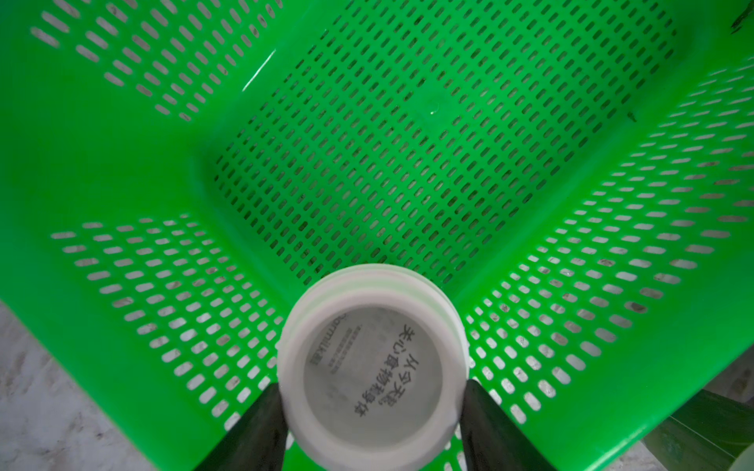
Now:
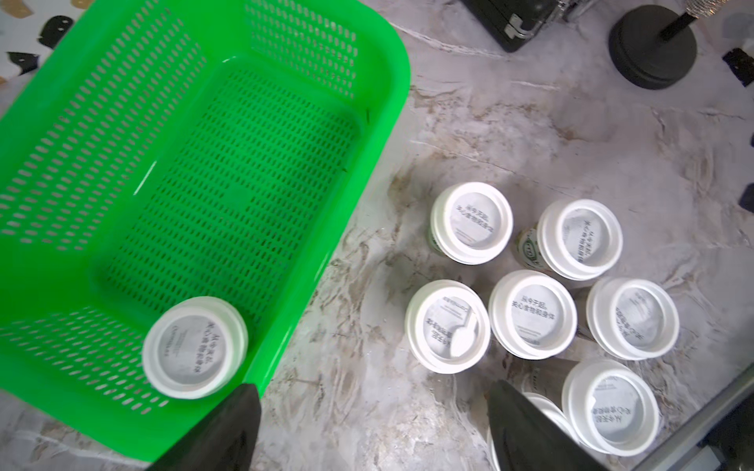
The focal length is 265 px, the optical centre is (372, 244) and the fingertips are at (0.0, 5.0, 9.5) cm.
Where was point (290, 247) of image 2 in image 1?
[490, 224]
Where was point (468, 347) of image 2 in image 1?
out of view
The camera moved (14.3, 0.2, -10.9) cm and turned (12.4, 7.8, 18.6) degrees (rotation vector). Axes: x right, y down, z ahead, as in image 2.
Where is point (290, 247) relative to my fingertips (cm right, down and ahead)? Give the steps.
In image 1: (490, 224)
Lens distortion: small
Corrected for the turn = (490, 224) rotated by (-12.4, -7.8, -18.6) degrees = (446, 251)
Parallax in x = 446 − 290 = 156 px
Pixels from centre = 446 − 372 = 74 px
Depth = (focal length × move right − pixels from centre × move ahead) ÷ parallax = (265 × 14.3 − 74 × (-10.9)) ÷ 156 = (3789.5 − (-806.6)) ÷ 156 = 4596.1 ÷ 156 = 29.5 cm
Right of the camera = (x − centre x) × depth ÷ focal length = (290 − 372) × 29.5 ÷ 265 = -9.1 cm
Down from the camera = (y − centre y) × depth ÷ focal length = (247 − 244) × 29.5 ÷ 265 = 0.3 cm
Offset = (right, down, depth) − fingertips = (-9.1, 0.3, 29.5) − (0.0, 5.0, 9.5) = (-9.1, -4.7, 20.0) cm
Between the fingers? no
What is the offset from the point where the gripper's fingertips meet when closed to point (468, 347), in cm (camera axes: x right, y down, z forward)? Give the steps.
In image 1: out of view, so can't triangulate
Estimated depth ≈ 21.9 cm
Right of the camera ≈ 8.0 cm
Down from the camera ≈ 8.0 cm
Offset = (right, down, depth) − fingertips = (8.0, 8.0, 21.9) − (0.0, 5.0, 9.5) = (8.0, 3.0, 12.4) cm
Between the fingers? no
